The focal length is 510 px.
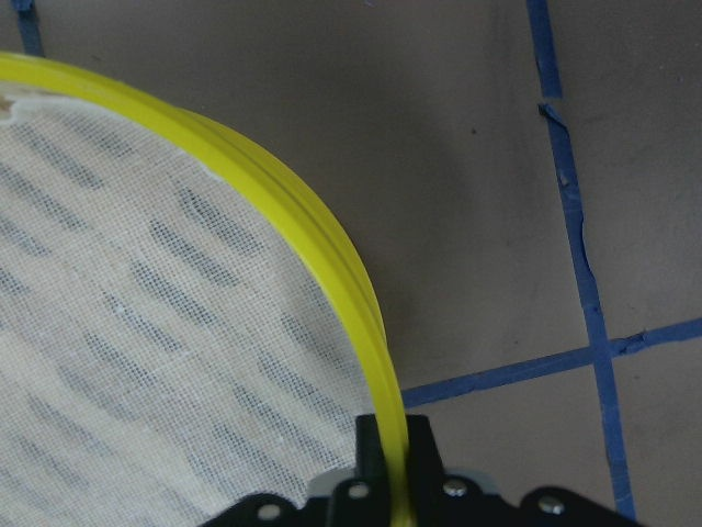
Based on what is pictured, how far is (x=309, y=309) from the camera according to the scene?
0.552 ft

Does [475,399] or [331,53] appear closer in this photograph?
[331,53]

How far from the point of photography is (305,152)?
0.825ft

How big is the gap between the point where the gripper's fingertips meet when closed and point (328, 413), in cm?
2.5

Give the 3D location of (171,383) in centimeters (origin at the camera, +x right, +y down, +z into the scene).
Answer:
(-6.4, 4.2, 18.0)

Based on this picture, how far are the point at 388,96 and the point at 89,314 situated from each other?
0.165 metres

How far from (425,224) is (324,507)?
0.548ft

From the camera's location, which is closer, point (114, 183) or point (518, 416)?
point (114, 183)

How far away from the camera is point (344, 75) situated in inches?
9.79

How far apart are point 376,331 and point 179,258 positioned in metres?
0.076

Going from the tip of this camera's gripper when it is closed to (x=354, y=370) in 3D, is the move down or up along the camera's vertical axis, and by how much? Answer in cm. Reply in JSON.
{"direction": "up", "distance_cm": 2.3}

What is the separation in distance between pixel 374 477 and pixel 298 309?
6.4 cm

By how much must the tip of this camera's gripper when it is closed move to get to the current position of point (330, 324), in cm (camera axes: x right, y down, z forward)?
(-1.9, -3.8, 0.7)

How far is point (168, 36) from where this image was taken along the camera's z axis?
0.798 feet

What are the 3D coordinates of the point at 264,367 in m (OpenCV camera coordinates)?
(-0.031, 0.036, 0.176)

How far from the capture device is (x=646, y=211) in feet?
0.860

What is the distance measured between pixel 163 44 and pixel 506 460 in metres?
0.273

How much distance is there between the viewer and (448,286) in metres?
0.261

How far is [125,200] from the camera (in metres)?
0.167

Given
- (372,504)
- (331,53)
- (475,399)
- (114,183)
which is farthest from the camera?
(475,399)

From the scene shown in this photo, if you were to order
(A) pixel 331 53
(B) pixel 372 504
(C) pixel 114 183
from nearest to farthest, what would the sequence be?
1. (B) pixel 372 504
2. (C) pixel 114 183
3. (A) pixel 331 53

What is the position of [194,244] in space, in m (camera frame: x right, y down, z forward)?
(-0.053, -0.006, 0.170)

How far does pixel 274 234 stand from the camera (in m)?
0.165

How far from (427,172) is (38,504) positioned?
21.3cm

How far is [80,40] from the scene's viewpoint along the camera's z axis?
241mm

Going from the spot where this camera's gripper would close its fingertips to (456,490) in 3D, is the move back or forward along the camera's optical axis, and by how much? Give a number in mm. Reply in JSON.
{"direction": "back", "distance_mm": 48}

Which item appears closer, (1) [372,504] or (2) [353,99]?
(1) [372,504]
